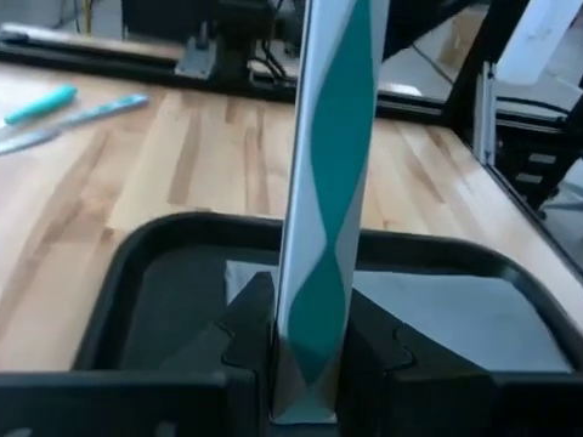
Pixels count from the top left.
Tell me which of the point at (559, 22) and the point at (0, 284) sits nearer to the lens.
The point at (0, 284).
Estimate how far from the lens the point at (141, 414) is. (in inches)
1.3 inches.
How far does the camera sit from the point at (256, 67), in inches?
23.6 inches.
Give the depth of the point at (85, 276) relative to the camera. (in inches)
12.0 inches.
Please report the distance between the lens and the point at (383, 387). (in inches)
2.4 inches.
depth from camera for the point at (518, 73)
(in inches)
131.1 inches.
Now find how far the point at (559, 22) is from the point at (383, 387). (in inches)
154.1 inches.
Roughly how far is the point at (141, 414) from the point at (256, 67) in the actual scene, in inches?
24.4 inches.
